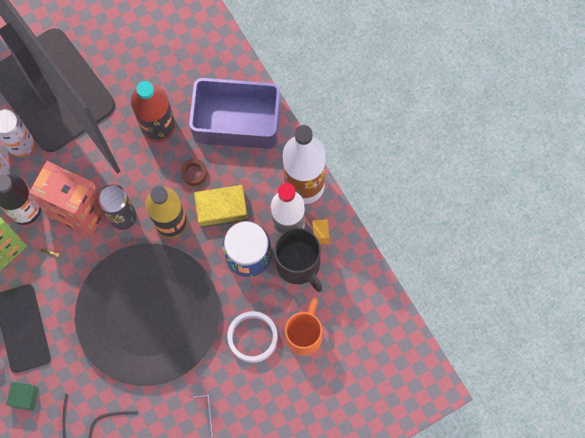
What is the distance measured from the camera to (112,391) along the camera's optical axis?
2.267 m

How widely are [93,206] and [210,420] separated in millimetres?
448

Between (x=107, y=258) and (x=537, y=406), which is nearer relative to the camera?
(x=107, y=258)

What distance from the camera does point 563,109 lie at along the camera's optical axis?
314.7 centimetres

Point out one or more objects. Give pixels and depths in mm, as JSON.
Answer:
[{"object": "box", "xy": [67, 198], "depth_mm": 2192}]

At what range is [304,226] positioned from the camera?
91.78 inches

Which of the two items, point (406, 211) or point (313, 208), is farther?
point (406, 211)

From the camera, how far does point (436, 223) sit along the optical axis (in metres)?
3.073

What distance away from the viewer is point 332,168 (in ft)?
10.222

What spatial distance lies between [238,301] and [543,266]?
102.8 cm

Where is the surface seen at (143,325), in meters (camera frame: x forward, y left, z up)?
(2.295, 0.277, -0.198)

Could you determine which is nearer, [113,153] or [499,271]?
[113,153]

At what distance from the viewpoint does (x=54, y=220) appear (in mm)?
2354

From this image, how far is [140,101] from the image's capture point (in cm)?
223.8

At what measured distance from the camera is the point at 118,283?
7.595 ft

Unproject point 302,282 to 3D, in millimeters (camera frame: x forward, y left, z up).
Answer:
(2298, -18, -118)

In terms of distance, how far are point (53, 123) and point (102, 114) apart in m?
0.095

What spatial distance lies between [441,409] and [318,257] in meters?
0.360
